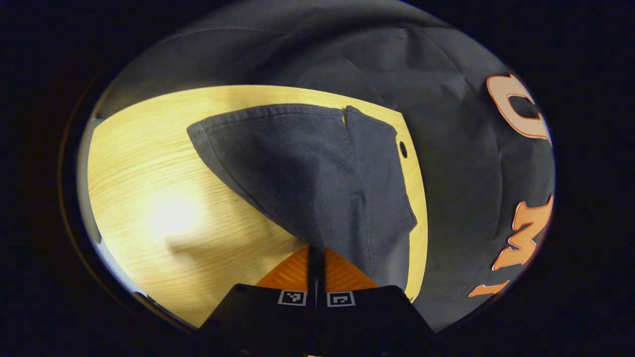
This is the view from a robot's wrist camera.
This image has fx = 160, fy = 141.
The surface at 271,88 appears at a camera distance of 0.168 m.
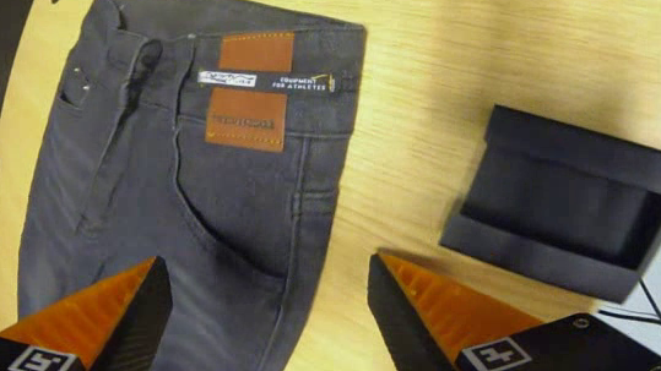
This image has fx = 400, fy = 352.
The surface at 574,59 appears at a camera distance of 0.116 m.
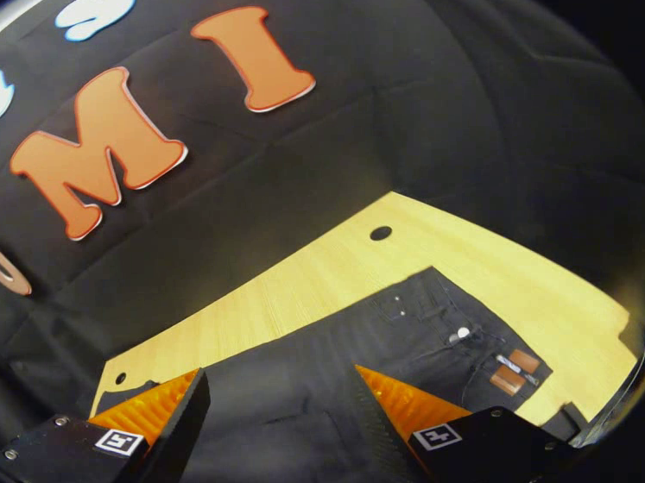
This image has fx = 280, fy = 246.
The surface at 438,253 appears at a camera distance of 0.521 m.
